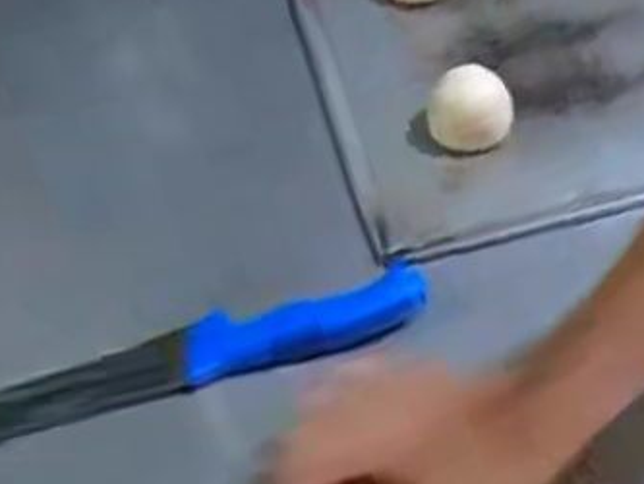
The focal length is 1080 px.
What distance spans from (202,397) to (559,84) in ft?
1.067

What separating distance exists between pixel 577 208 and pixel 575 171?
32 millimetres

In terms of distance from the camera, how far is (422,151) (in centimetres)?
68.0

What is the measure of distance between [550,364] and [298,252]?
57.7cm

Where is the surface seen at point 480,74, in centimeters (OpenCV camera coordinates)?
(10.0, -10.6, 68.0)

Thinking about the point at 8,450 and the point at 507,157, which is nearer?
the point at 8,450

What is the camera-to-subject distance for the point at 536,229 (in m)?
0.629

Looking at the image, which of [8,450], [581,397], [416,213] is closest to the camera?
[581,397]

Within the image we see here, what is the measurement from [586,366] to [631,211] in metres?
0.182

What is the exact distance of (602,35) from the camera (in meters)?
0.746

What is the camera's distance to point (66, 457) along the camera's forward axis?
1.895 feet

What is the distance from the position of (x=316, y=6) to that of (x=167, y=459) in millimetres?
398

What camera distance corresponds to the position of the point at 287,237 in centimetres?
102.6

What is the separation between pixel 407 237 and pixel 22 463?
24.1 cm

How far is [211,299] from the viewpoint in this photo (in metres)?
1.029

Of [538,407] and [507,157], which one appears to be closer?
[538,407]

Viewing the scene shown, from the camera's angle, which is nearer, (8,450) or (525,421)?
(525,421)

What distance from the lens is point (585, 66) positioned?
72.9 cm

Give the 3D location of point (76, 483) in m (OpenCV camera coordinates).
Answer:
(-0.126, 0.125, 0.573)

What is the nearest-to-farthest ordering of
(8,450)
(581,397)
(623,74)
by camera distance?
1. (581,397)
2. (8,450)
3. (623,74)

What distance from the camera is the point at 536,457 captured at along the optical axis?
0.485 m

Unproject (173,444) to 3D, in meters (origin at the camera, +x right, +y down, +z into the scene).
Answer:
(-0.078, 0.106, 0.576)

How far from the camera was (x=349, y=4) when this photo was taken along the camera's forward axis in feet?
2.747
